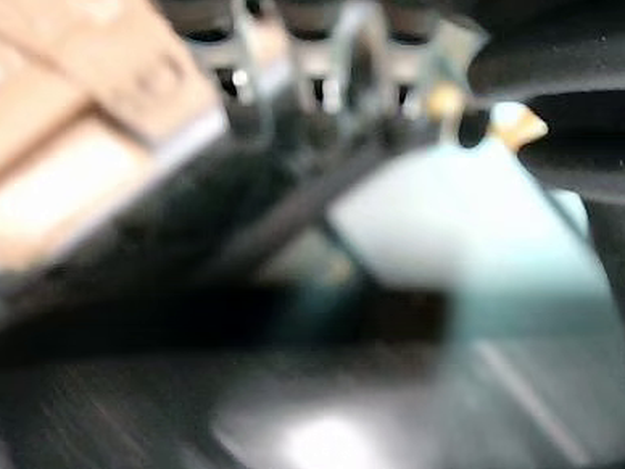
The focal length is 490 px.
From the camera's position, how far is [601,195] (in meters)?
0.065

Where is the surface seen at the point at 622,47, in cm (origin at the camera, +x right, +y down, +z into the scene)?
(3.5, -2.1, 5.5)

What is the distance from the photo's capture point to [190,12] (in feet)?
0.355

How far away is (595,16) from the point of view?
5.8 centimetres

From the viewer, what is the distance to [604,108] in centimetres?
6.6

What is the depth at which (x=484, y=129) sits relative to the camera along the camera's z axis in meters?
0.165

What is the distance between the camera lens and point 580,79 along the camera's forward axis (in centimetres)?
6.0

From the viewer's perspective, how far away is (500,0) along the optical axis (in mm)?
70

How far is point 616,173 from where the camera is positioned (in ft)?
0.202

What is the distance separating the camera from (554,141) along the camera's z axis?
7.2cm
